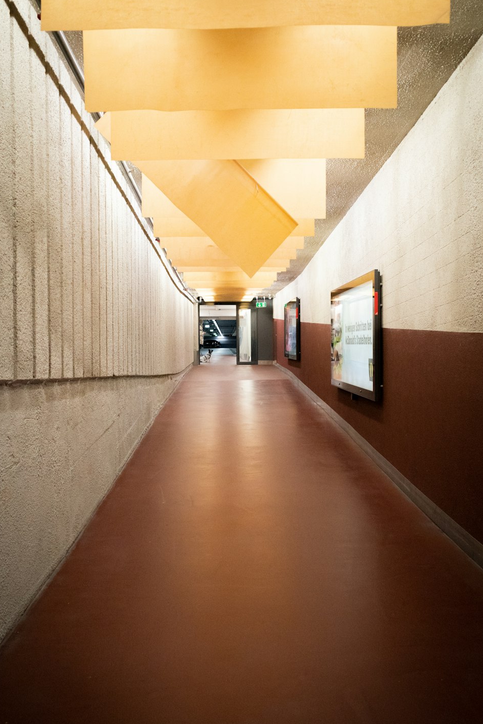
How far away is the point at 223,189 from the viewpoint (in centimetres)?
345

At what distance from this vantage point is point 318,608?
2.10 m

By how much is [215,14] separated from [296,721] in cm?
244

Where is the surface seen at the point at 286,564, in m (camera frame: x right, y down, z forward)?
(0.25, 1.10, 2.51)

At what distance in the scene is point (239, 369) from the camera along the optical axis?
1587 cm

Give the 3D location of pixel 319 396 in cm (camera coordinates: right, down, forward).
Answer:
(137, 61, 811)

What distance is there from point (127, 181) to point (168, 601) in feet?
11.8

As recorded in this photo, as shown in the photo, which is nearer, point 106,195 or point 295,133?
point 295,133

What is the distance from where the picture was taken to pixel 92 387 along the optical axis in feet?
10.1

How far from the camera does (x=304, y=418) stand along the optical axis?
669 cm

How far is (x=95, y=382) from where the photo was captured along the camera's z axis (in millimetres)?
3161

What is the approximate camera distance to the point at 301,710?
1507 mm

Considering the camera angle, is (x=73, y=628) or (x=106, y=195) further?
(x=106, y=195)

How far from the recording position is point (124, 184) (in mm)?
4150

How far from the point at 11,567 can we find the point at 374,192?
4.28 meters

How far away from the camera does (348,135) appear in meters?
2.79

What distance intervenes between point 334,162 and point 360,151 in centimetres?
143

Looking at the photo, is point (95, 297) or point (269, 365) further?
point (269, 365)

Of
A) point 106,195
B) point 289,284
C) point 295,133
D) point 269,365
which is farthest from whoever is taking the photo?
point 269,365

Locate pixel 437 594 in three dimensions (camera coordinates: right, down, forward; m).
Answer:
(0.94, 1.12, 2.21)

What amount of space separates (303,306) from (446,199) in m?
7.23

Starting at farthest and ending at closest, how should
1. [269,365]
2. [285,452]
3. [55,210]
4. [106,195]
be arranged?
[269,365]
[285,452]
[106,195]
[55,210]

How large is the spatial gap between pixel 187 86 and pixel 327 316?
18.5 ft
